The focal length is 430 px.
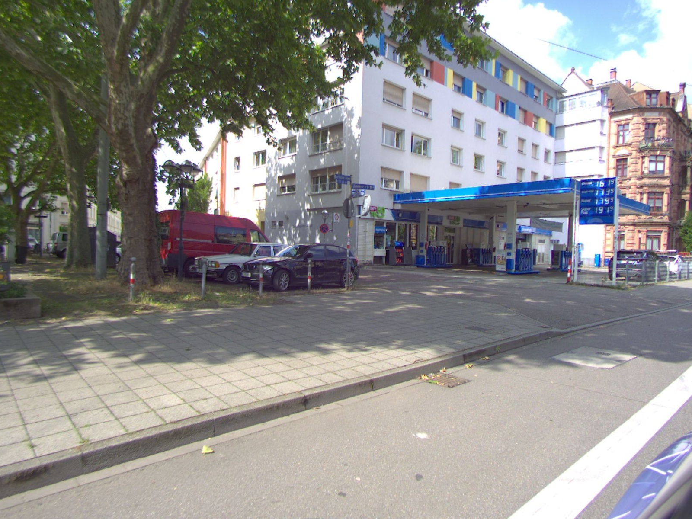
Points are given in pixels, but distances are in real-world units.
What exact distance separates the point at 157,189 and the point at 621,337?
35.6ft

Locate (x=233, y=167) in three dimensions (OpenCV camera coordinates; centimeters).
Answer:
(-1085, -848, 4046)

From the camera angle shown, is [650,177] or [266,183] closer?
[266,183]

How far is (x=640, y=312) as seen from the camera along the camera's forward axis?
40.2 ft

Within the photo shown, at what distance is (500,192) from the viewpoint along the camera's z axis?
24429 mm

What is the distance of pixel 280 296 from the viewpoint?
11.1 metres

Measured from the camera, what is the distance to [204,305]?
28.7 ft

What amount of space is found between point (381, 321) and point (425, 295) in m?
4.62

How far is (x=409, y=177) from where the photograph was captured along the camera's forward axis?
101ft

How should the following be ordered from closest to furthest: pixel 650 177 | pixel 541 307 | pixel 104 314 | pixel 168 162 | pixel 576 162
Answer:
pixel 104 314 → pixel 541 307 → pixel 168 162 → pixel 650 177 → pixel 576 162

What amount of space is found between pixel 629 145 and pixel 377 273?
120 feet

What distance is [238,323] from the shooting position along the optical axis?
729 cm

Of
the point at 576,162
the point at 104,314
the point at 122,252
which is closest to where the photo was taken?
the point at 104,314

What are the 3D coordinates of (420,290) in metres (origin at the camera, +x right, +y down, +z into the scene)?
(2.44, 0.98, 14.47)

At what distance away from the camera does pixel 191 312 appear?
7929mm

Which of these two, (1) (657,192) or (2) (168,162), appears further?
(1) (657,192)

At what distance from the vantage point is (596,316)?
11040 mm

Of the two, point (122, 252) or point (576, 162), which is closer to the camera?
point (122, 252)

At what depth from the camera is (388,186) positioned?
2995 cm

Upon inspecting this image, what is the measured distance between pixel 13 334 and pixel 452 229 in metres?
33.3

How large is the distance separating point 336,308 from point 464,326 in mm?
2801

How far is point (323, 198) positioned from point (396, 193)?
500 cm

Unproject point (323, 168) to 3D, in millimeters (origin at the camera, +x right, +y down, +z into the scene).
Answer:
(-1603, -6112, 29922)
